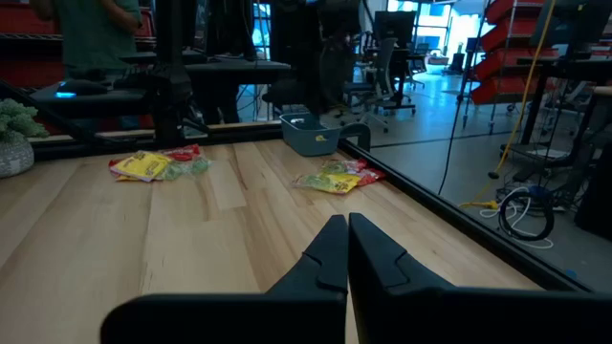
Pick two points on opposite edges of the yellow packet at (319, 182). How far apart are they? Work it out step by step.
True span ≈ 10.7 cm
Endpoints: (294, 182), (356, 184)
Apparent span = sqrt((356 - 294)^2 + (184 - 182)^2) = 62 px
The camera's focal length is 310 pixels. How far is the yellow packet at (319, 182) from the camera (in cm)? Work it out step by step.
Distance = focal length * true span / apparent span = 310 * 10.7 / 62 = 53.5 cm
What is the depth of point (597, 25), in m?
2.537
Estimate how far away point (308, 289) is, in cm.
5.9
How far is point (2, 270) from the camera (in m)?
0.323
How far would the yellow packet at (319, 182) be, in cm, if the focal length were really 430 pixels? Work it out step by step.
Distance = focal length * true span / apparent span = 430 * 10.7 / 62 = 74.2 cm
